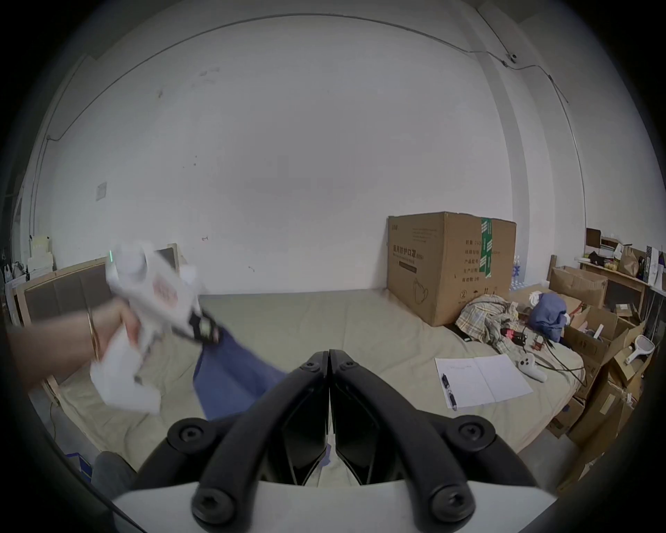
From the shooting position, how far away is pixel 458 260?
0.718m

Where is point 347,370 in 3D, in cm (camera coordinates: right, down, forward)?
(0.7, 4.7, 8.2)

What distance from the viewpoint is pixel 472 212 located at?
4.170 ft

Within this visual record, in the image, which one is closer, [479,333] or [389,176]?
[479,333]

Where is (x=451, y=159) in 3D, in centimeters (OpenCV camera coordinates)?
(90.0, -82.1, 117.9)

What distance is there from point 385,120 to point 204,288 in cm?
175.2

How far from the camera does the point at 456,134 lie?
1.129 metres

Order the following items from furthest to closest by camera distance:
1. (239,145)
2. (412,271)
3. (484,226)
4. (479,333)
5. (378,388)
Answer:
1. (239,145)
2. (412,271)
3. (484,226)
4. (479,333)
5. (378,388)

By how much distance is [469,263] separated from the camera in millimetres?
726

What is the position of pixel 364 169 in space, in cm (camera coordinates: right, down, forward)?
(20.7, -63.5, 117.4)

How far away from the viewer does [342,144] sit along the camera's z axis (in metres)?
1.125

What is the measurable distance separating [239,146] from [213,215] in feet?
1.616

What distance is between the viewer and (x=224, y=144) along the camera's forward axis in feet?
3.415

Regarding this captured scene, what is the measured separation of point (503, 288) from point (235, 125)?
192.2 cm

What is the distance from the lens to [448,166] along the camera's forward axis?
1191mm

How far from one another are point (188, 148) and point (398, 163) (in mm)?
1506

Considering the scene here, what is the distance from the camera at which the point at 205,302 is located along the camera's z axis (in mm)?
1061

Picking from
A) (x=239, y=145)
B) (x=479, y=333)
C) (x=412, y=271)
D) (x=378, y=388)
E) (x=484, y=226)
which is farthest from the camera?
(x=239, y=145)

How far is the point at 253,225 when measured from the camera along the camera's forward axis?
1.182m

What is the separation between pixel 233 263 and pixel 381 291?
1.004 m

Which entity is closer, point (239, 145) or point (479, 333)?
point (479, 333)

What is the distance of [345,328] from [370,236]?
2.273 ft

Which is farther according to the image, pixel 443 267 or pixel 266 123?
pixel 266 123
